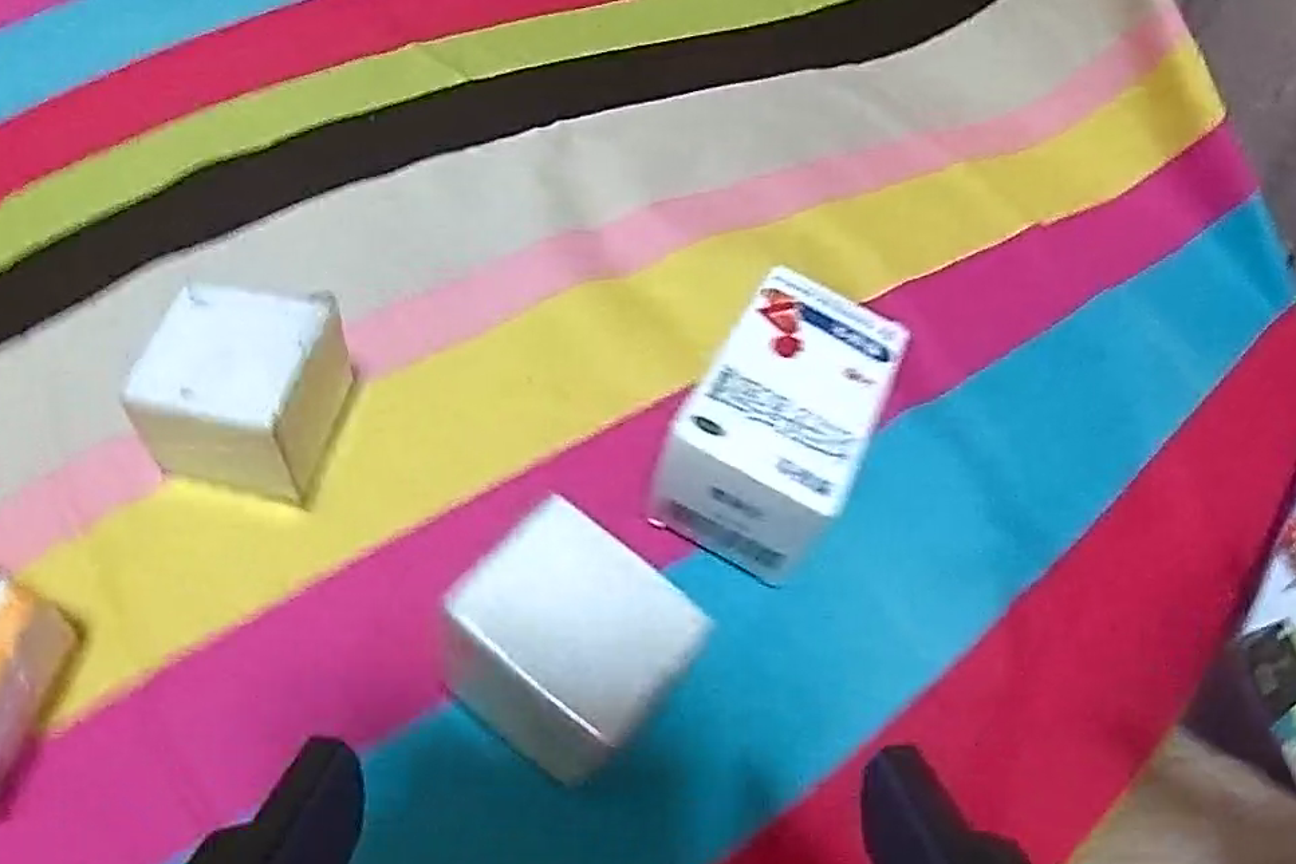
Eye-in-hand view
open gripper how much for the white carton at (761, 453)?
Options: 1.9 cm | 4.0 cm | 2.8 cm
4.0 cm
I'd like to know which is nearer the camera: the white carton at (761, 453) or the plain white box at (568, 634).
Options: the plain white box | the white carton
the plain white box
